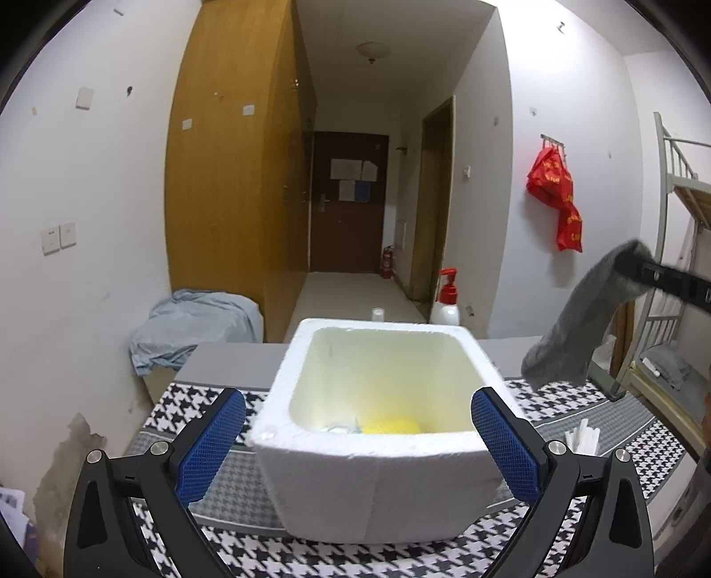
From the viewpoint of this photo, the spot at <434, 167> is 246 cm away.
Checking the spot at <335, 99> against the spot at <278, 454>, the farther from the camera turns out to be the spot at <335, 99>.
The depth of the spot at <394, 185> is 355 cm.
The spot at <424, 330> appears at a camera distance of 28 cm.
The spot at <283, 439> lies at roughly 14 cm from the camera.
